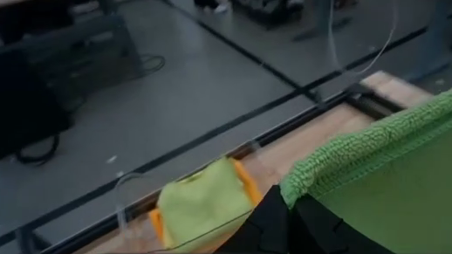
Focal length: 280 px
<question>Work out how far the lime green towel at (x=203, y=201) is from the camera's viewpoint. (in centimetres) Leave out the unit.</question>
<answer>52.2</answer>
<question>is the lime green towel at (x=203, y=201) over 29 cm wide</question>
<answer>no</answer>
